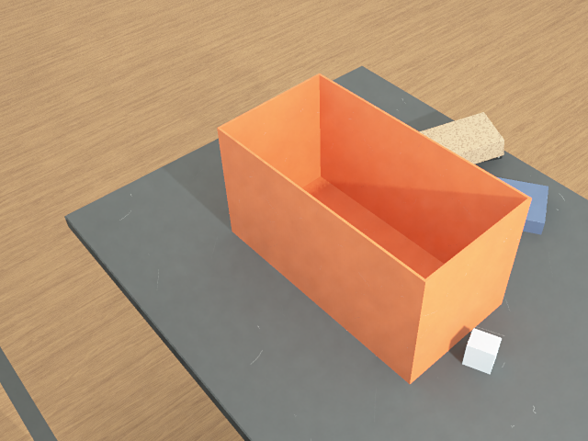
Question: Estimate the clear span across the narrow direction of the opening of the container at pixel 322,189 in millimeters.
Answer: 199

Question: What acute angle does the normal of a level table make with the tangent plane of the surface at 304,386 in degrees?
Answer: 90

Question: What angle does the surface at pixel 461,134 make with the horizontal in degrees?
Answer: 9

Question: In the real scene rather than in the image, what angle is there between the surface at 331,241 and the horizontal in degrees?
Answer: 90

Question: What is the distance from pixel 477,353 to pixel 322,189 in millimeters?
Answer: 426

